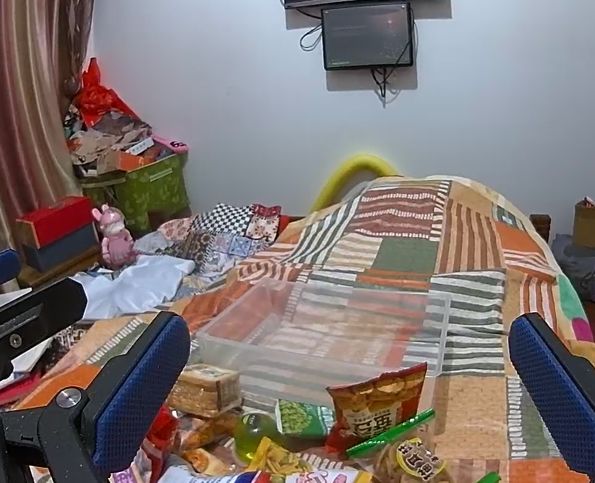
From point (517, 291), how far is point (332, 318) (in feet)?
0.987

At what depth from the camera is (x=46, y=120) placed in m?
1.569

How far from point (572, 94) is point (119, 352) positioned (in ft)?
6.085

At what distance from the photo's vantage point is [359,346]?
0.479 meters

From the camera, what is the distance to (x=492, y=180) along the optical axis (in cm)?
156.7

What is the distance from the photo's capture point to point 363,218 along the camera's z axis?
79.5cm

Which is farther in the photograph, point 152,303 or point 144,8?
point 144,8

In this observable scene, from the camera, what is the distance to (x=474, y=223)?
0.728 metres

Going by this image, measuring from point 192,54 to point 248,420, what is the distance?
1.924 meters

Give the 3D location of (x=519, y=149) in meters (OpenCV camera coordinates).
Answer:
(0.998, -0.408, 1.463)

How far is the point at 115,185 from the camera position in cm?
166.2

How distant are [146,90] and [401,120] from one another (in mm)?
1435

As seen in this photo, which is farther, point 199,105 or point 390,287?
point 199,105

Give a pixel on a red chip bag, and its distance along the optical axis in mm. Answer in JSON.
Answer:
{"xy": [381, 406], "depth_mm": 292}

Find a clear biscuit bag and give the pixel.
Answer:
[418, 474]

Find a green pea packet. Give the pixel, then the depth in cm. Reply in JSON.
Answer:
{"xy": [304, 419], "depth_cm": 33.5}

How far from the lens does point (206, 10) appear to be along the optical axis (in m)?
1.658

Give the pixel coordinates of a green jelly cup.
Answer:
(255, 437)

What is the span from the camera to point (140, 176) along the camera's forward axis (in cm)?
169.0

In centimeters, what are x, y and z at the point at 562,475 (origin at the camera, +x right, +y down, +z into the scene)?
(21.5, 21.1, 21.9)

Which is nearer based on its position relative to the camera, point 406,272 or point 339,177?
point 406,272
